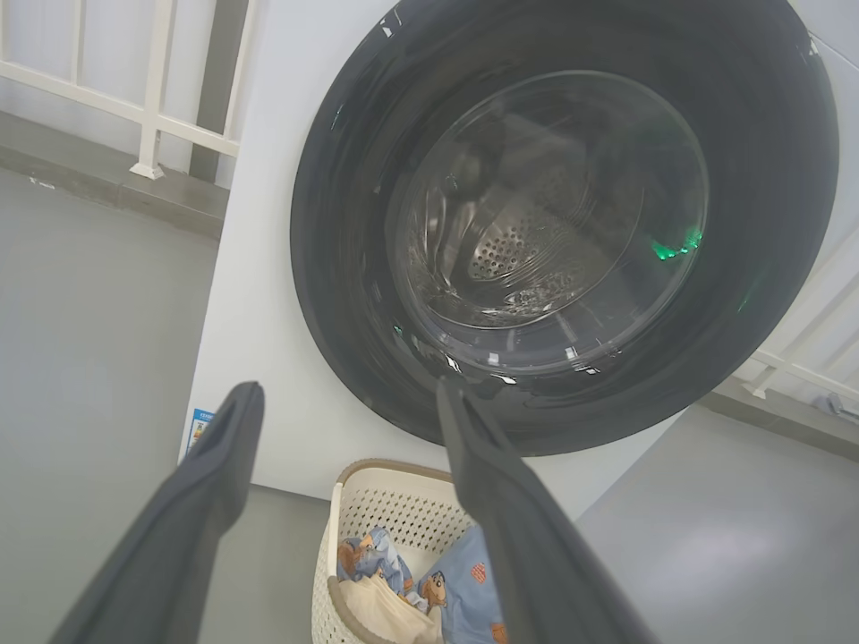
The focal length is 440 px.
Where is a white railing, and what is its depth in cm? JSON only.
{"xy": [148, 106], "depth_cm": 117.6}
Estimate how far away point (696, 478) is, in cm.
115.1
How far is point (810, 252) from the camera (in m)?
0.388
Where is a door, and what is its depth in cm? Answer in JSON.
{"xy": [345, 267], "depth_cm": 42.2}
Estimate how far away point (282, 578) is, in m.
0.558
